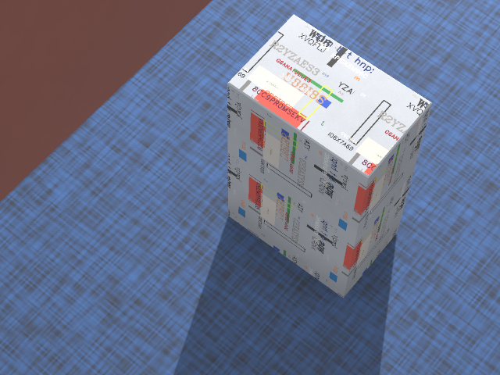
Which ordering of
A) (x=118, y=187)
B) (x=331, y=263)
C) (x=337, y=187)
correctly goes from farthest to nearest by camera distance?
(x=118, y=187) > (x=331, y=263) > (x=337, y=187)

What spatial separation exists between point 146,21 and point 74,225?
0.37m

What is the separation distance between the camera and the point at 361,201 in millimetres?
665

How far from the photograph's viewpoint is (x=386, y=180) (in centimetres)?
68.0

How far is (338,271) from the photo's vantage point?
755 millimetres

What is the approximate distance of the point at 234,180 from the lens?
758 millimetres

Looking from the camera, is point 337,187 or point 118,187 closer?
point 337,187

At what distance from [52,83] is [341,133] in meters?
0.46

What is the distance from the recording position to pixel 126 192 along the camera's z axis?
81.7 cm

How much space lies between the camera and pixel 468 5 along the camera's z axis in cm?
89.6

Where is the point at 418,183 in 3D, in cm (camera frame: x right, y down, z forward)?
(11.5, -0.3, 82.4)

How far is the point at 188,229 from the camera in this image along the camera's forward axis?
80.5cm

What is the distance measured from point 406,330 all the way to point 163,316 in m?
0.16

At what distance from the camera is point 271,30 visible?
883 millimetres

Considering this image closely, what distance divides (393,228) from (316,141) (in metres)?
0.15

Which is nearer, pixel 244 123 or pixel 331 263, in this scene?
pixel 244 123

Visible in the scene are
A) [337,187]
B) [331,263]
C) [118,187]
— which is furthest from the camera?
[118,187]

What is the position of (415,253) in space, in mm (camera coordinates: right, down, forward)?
(110, 44, 798)

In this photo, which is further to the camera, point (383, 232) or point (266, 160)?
point (383, 232)

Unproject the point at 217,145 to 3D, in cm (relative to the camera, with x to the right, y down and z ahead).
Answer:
(-2.2, -2.9, 83.6)

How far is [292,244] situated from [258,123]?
121 mm

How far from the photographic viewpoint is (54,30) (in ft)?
3.27

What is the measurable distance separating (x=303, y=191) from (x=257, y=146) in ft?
0.12
